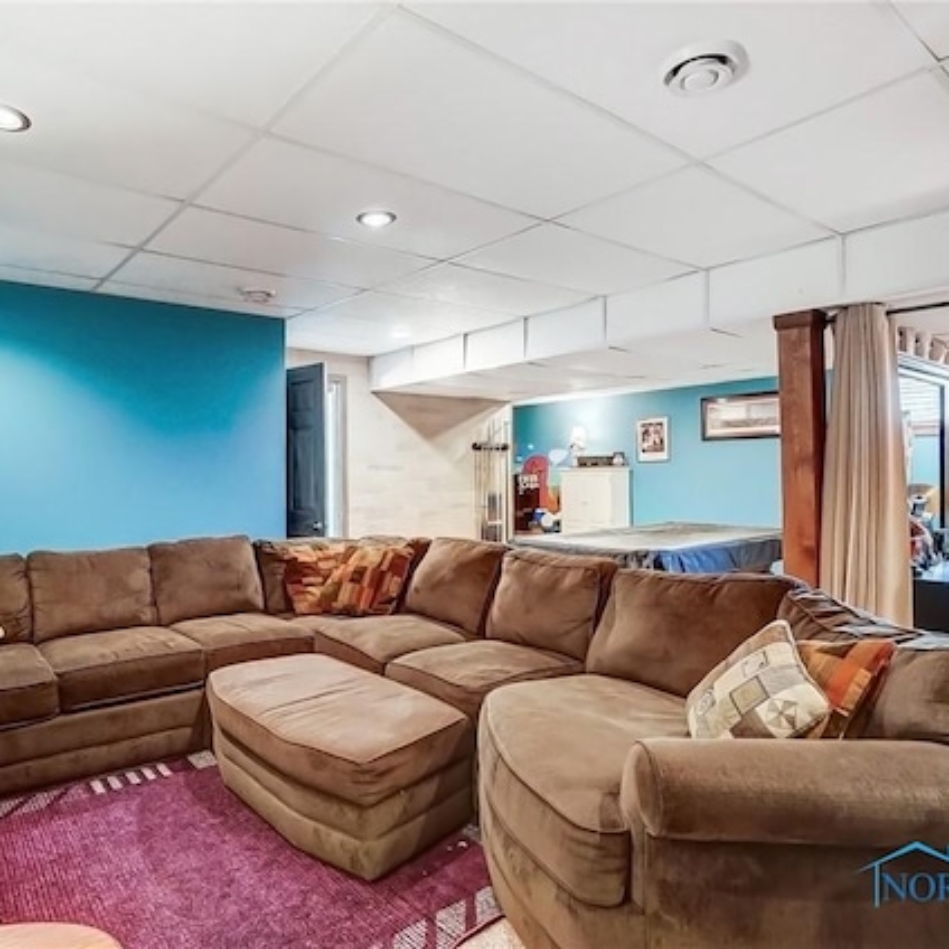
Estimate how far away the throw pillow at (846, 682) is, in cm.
161.8
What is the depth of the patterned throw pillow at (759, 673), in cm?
171.2
